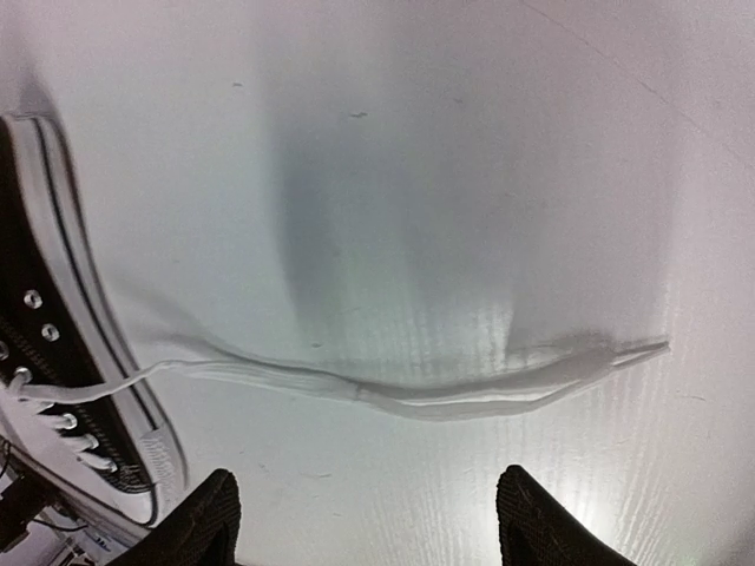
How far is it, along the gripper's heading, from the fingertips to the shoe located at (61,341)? 6.1 centimeters.
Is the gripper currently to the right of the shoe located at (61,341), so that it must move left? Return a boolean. True
